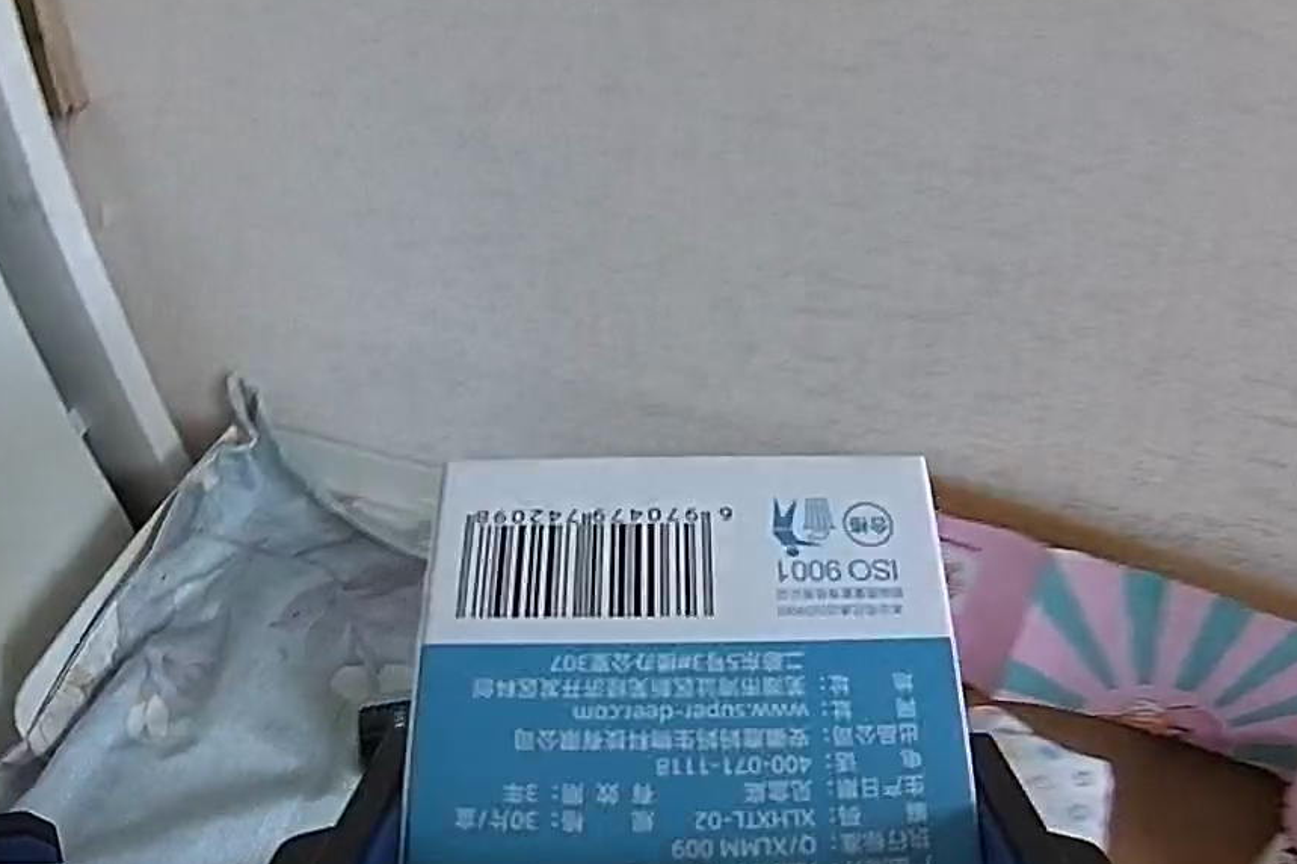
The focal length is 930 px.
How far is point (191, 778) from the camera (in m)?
0.34
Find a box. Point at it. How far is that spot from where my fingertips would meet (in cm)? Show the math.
Where the fingertips would meet: at (690, 755), depth ≈ 12.9 cm
Box: at (687, 748), depth ≈ 10.5 cm
Forward = object depth − fingertip depth = 10.5 − 12.9 = -2.4 cm
Right of the fingertips ≈ 0.0 cm
Down from the fingertips ≈ -0.8 cm
Distance = √(forward² + right² + down²) = √((-2.4)² + 0.0² + (-0.8)²) = 2.5 cm
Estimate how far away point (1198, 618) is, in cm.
29.8
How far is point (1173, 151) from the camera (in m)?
0.20
